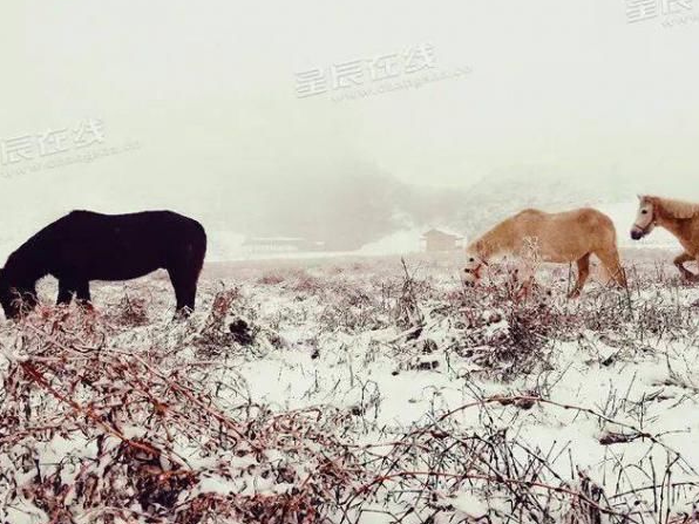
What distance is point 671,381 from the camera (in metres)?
4.64

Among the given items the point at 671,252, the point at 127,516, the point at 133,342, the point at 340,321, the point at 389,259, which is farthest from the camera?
the point at 389,259

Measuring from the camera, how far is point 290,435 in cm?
241

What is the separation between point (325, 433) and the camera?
2.76 metres

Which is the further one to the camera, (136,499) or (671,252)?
(671,252)

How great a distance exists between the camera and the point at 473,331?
20.3 ft

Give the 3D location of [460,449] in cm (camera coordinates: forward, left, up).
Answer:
(313, -56, -91)

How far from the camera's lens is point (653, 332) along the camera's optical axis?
6364 millimetres

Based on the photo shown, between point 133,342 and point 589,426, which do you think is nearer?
point 589,426

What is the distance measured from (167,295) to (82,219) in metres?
5.24

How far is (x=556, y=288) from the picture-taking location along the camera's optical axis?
962 cm

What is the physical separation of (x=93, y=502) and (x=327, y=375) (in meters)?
3.55

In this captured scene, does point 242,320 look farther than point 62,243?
No

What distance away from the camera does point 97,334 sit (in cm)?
323

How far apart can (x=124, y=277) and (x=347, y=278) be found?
699cm

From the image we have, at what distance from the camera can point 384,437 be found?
11.8ft

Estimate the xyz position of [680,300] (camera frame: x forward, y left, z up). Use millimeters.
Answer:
(8700, -4885, -601)

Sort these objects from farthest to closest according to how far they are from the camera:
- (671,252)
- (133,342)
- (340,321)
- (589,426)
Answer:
(671,252) > (340,321) > (133,342) > (589,426)

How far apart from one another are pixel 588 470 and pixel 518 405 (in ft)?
2.91

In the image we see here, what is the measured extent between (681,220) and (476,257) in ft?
12.9

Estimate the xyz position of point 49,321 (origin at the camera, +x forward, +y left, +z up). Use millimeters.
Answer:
(2968, 1260, -239)

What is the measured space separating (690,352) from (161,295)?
38.5 feet

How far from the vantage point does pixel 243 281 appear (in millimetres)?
16627
